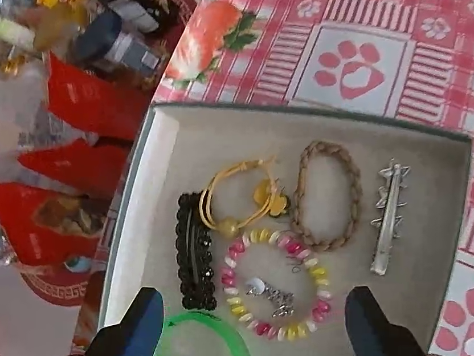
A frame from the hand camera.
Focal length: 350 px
1. With the origin at the black hair clip located at (x=193, y=237) and x increasing to the right in the image, is the silver clip located at (x=393, y=175)'s x coordinate positive or negative?
Positive
2. Told to pick the object farther right in the photo, which should the robot choose: the silver clip located at (x=393, y=175) or the black hair clip located at (x=193, y=237)?
The silver clip
3. Would the black hair clip located at (x=193, y=237) have a smaller row number than the silver clip located at (x=393, y=175) in an image array where row 0 is the top?
No
